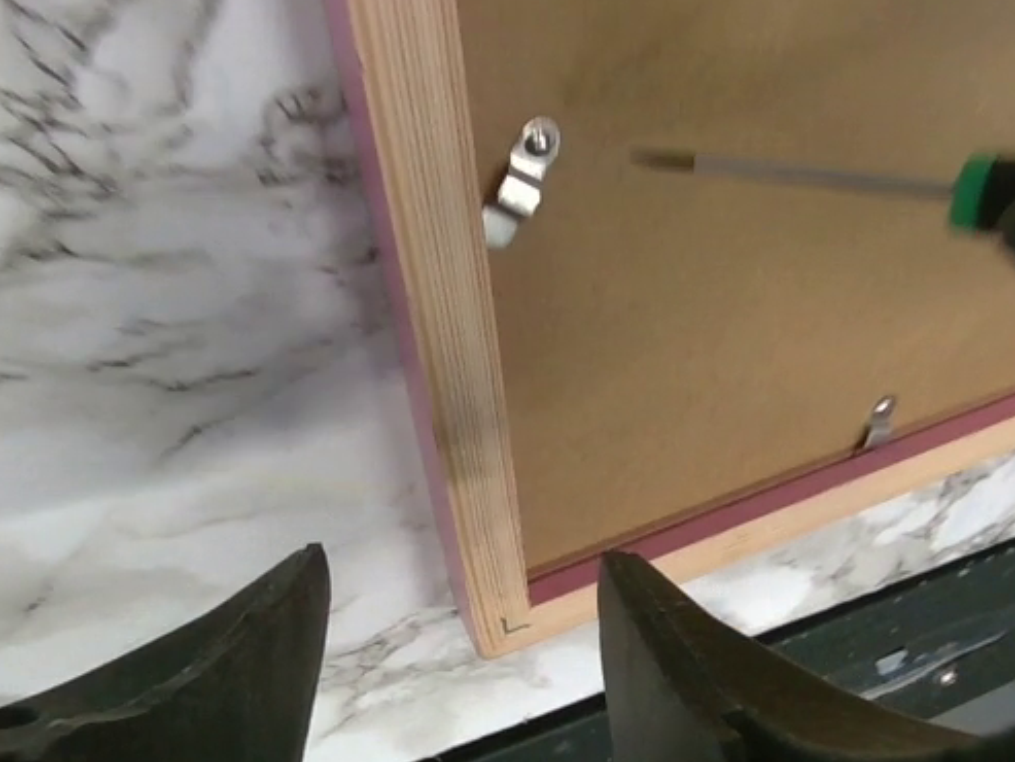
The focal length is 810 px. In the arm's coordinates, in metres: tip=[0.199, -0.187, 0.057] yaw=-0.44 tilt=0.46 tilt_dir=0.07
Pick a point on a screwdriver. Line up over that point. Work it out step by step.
Screwdriver: pixel (989, 182)
Where the gripper would land: (398, 446)
Gap right in the picture ≈ 0.058 m
Gap up in the picture ≈ 0.074 m
Picture right, in the arm's axes = (cos(yaw), sin(yaw)) = (cos(-0.44), sin(-0.44)) = (0.905, -0.426)
Picture up, in the arm's axes = (-sin(yaw), cos(yaw)) = (0.426, 0.905)
Move = gap right * picture right + gap up * picture up = 0.058 * (0.905, -0.426) + 0.074 * (0.426, 0.905) = (0.084, 0.042) m
New position = tip + move = (0.199, -0.187) + (0.084, 0.042) = (0.283, -0.145) m
Length of the move = sqrt(0.084^2 + 0.042^2) = 0.094 m
Lined up before moving (within 0.02 m)? 0.094 >= 0.02, so no
